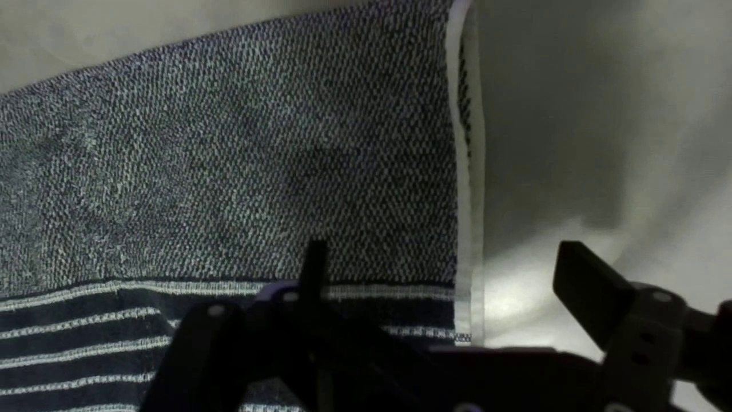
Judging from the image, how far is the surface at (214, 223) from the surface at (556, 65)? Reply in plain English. It comes to 8 inches.
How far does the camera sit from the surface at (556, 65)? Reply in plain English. Around 8 inches.
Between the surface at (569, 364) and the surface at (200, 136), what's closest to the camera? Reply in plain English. The surface at (569, 364), by the look of it.
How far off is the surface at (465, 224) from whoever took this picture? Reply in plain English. Looks like 8 inches.
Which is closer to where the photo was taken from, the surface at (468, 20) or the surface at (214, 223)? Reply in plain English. The surface at (468, 20), it seems.
